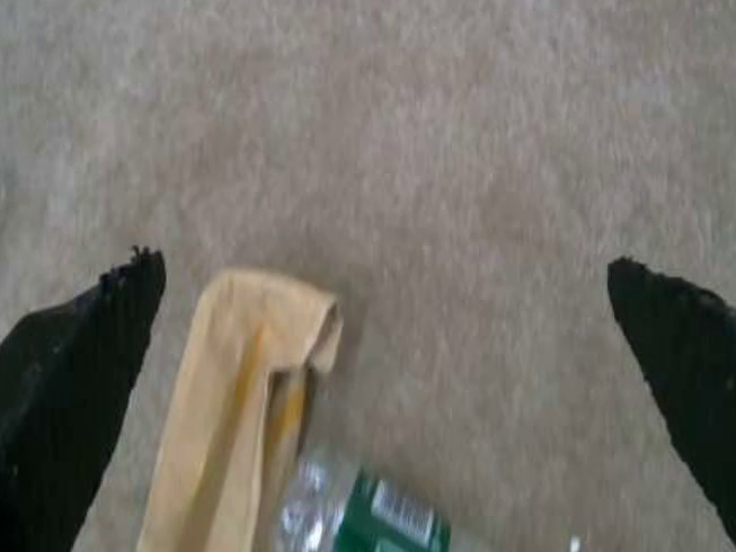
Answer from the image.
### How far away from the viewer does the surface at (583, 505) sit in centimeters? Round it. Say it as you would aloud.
Thirty-three centimetres

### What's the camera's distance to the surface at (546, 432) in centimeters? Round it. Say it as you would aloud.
Thirty-four centimetres

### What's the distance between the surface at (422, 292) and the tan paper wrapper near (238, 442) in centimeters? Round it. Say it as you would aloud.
Fourteen centimetres

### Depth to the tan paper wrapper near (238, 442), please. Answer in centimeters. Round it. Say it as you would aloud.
Thirty-two centimetres

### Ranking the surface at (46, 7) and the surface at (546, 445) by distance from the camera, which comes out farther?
The surface at (46, 7)

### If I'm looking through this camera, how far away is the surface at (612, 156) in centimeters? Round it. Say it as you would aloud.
Thirty-nine centimetres

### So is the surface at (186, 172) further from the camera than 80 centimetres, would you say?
No

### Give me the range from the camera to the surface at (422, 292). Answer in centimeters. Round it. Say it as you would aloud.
Thirty-eight centimetres

